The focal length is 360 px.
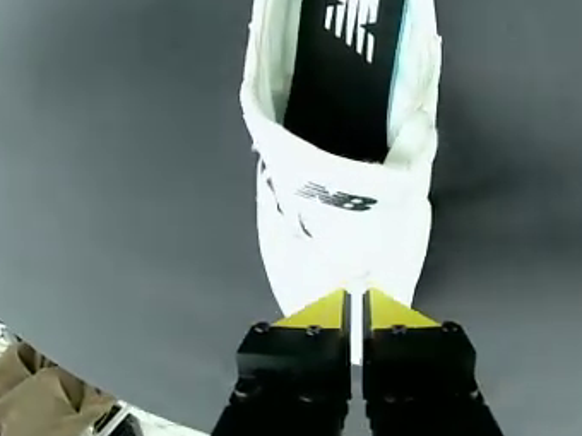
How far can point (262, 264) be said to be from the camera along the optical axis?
0.28 meters

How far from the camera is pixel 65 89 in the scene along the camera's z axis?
282 millimetres

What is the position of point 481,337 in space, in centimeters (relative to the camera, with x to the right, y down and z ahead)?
(14.8, 10.4, 25.3)

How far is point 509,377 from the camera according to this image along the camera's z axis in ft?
0.85

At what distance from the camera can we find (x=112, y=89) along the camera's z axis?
26.7cm

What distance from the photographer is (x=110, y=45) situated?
10.07 inches

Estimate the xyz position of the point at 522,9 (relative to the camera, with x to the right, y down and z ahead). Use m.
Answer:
(0.150, -0.136, 0.171)

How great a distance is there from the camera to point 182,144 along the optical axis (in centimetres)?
26.3

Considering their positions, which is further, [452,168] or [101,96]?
[101,96]

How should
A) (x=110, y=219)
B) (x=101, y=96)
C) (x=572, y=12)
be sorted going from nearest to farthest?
(x=572, y=12)
(x=101, y=96)
(x=110, y=219)

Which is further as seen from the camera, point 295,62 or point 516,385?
point 516,385

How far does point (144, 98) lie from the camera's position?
10.25 inches

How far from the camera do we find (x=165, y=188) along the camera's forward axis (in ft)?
0.91

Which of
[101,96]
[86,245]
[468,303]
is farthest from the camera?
[86,245]

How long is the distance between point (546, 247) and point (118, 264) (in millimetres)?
369

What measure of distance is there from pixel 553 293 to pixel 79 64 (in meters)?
0.45

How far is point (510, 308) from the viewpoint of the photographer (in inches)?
9.42

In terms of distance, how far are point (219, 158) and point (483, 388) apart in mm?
300

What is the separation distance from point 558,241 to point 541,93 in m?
0.11

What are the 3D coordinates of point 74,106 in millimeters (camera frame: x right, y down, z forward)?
(-209, -91, 284)

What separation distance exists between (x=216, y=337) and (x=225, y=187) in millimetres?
143

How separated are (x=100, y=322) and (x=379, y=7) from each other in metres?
0.41

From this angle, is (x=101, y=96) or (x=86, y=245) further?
(x=86, y=245)
